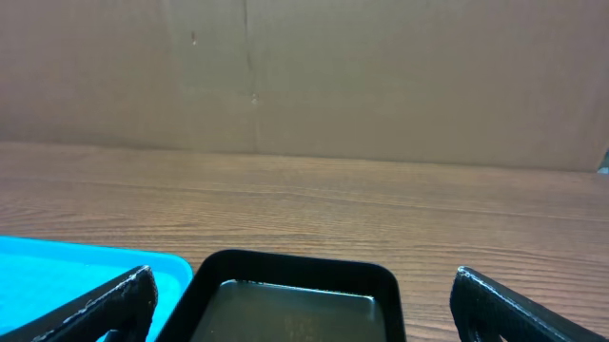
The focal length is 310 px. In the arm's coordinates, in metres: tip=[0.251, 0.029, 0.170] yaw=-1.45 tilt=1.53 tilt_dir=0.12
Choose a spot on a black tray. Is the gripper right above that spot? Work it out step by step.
Black tray: at (265, 297)
Spot straight below the gripper: below the image
Offset right in the image ≈ -0.038 m
Offset up in the image ≈ 0.151 m
Image right, in the arm's axes = (cos(yaw), sin(yaw)) = (cos(-1.45), sin(-1.45)) = (0.121, -0.993)
Image up, in the arm's axes = (-sin(yaw), cos(yaw)) = (0.993, 0.121)
Move = offset right × image right + offset up × image up = -0.038 × (0.121, -0.993) + 0.151 × (0.993, 0.121) = (0.145, 0.056) m
New position = tip + move = (0.251, 0.029) + (0.145, 0.056) = (0.396, 0.085) m
Distance to move = √(0.145² + 0.056²) = 0.155 m
Lined up (within 0.02 m)? 0.155 ≥ 0.02, so no
